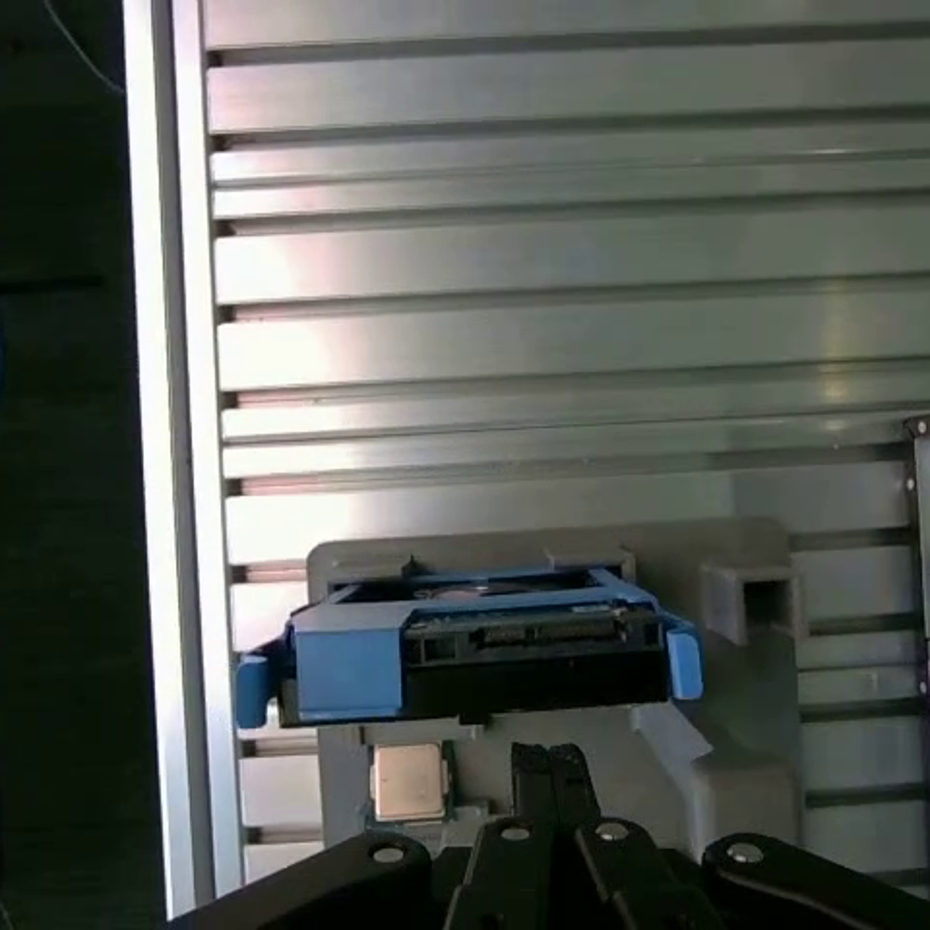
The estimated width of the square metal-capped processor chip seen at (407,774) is 3.3 cm.
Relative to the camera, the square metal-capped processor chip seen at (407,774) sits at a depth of 33.2 cm.
